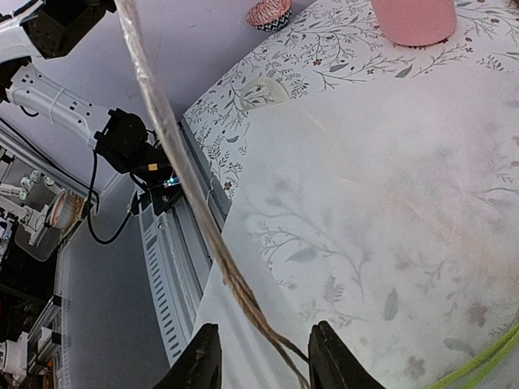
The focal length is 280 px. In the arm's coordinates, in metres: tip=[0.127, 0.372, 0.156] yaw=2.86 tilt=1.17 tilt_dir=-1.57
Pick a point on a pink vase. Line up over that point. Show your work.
Pink vase: pixel (409, 22)
Going straight down, the gripper lands at: (361, 345)
Offset right in the picture ≈ 0.174 m
Offset up in the picture ≈ 0.326 m
Picture right, in the arm's axes = (cos(yaw), sin(yaw)) = (cos(2.86), sin(2.86)) = (-0.961, 0.278)
Picture up, in the arm's axes = (-sin(yaw), cos(yaw)) = (-0.278, -0.961)
Move = offset right · picture right + offset up · picture up = 0.174 · (-0.961, 0.278) + 0.326 · (-0.278, -0.961) = (-0.258, -0.265) m
Goal = tip + move = (0.127, 0.372) + (-0.258, -0.265) = (-0.131, 0.107) m
Distance to move = √((-0.258)² + (-0.265)²) = 0.370 m
Lined up before the move (within 0.02 m)? 0.370 ≥ 0.02, so no
